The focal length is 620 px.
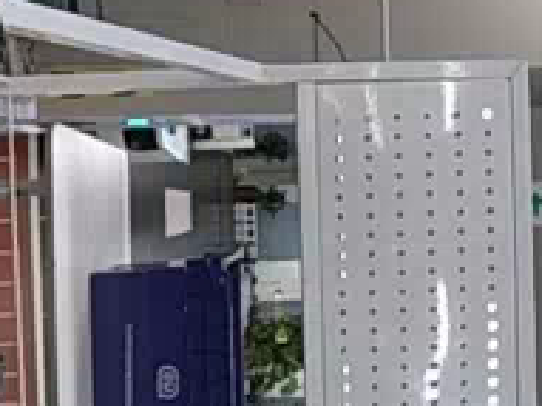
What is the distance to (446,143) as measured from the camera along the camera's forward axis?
0.504m

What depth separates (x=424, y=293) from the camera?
508 mm

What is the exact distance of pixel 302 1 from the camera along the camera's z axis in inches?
85.66

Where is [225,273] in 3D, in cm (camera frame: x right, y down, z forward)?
(-10.2, 15.7, 136.1)

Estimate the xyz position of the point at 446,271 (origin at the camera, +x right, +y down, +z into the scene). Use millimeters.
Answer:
(143, 56, 508)

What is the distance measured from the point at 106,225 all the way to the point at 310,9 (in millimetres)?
1121

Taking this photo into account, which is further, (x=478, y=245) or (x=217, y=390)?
(x=217, y=390)

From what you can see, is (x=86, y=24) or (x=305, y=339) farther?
(x=305, y=339)

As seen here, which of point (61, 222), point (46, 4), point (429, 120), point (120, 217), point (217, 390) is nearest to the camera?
point (429, 120)

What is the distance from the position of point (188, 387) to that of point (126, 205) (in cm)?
58.6

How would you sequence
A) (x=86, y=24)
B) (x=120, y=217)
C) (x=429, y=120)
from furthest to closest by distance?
(x=120, y=217), (x=429, y=120), (x=86, y=24)

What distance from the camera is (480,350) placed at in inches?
20.20

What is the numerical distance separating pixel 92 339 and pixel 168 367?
18.9cm

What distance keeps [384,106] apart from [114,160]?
1.245 metres

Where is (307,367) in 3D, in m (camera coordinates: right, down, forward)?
(0.030, 0.136, 0.508)

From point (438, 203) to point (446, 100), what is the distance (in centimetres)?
8.3

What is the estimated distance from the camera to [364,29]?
7.125 feet

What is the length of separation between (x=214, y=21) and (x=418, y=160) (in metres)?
1.810

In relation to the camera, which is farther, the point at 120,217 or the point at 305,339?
the point at 120,217

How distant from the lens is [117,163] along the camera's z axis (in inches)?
65.13

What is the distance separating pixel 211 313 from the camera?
1353mm

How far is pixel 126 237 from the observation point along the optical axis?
169.9 cm

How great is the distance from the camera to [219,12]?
217.7 cm
